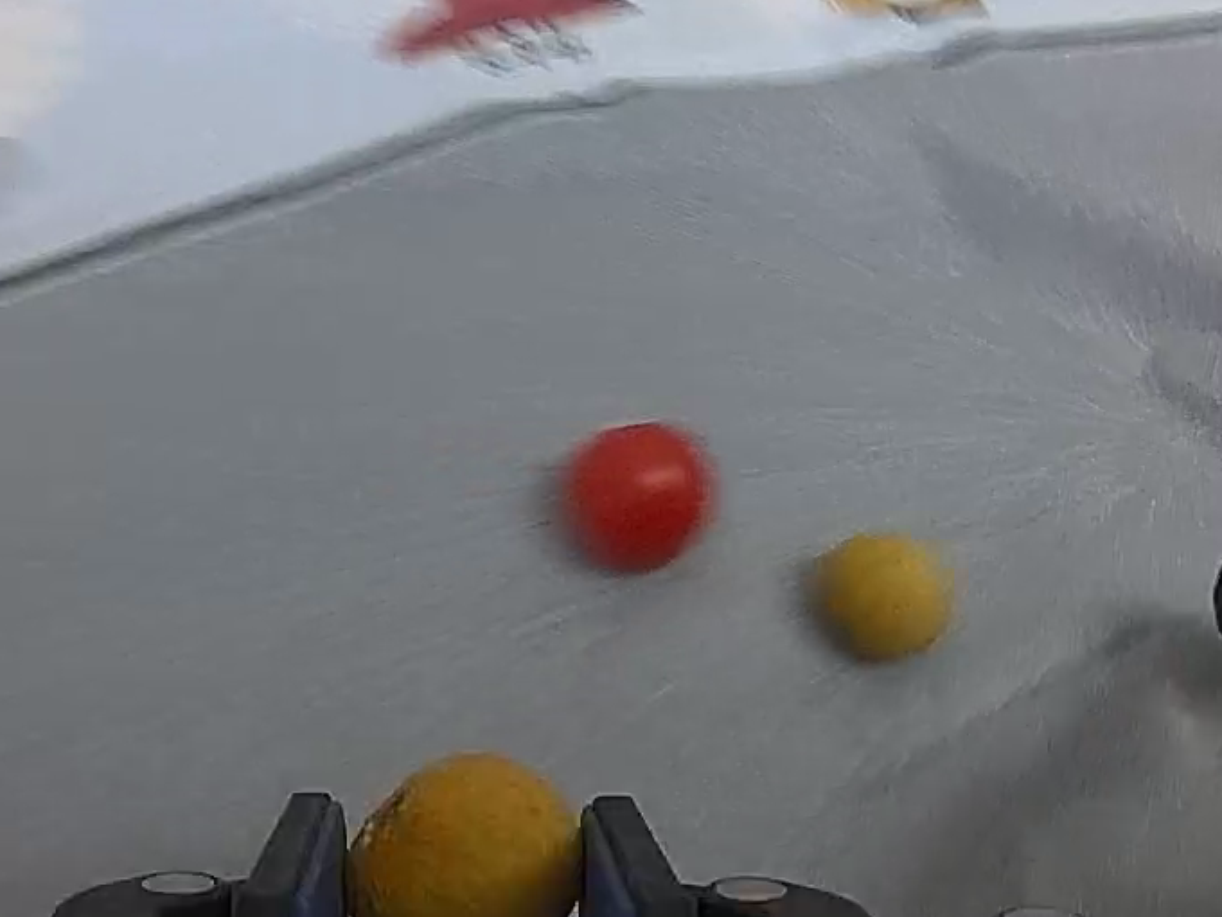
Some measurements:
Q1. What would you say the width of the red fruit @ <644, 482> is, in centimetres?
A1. Close to 3.2 cm.

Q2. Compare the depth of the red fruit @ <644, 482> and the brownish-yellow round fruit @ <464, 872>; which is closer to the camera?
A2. The nearer one is the brownish-yellow round fruit.

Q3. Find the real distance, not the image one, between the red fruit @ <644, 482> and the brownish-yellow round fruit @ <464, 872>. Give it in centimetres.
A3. approx 15.6 cm

